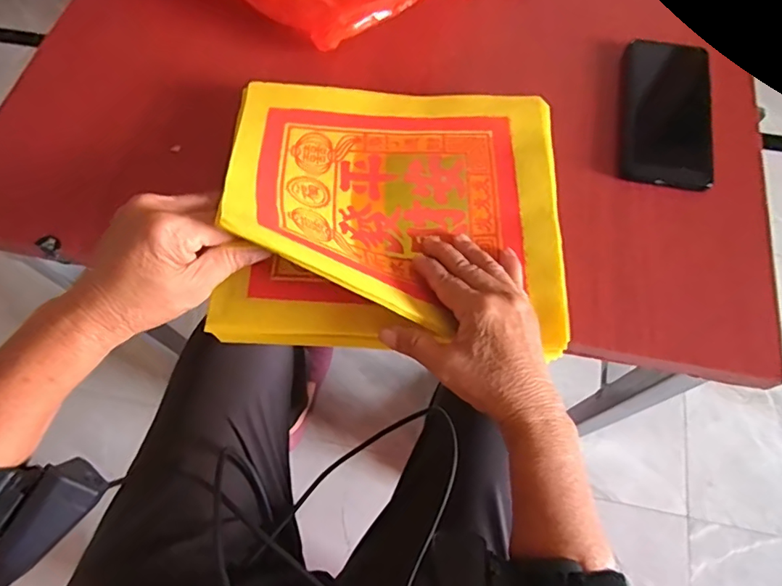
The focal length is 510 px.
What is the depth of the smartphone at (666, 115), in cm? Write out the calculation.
Edge pixels: (669, 43), (665, 186)
Physical span across the line of sight: about 12.9 cm
Span in pixels = sqrt((669 - 665)^2 + (186 - 43)^2) = 143 px
Depth = focal length * physical span / span in pixels = 510 * 12.9 / 143 = 46.0 cm
